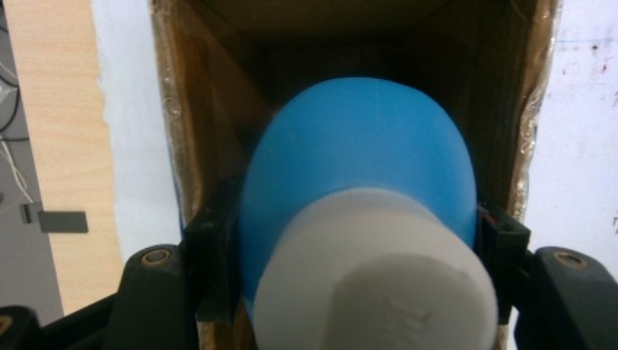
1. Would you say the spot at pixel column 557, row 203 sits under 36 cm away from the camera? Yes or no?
Yes
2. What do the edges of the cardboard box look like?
They look shiny and wrinkled, as if covered with clear tape.
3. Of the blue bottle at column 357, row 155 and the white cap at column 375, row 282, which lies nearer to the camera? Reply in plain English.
The white cap is closer to the camera.
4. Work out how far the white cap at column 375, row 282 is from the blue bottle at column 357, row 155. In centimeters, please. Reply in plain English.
About 3.2 cm.
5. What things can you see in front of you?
I can see a blue bottle with a white cap, an open cardboard box, a light wood surface, some cables and black gripper fingers.
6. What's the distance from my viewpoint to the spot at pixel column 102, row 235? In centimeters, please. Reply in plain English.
Somewhere near 30.3 cm.
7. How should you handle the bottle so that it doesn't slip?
Hold its rounded sides firmly but without squeezing too hard, and lift it straight and slowly.
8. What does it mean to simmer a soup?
Cook it gently just below boiling
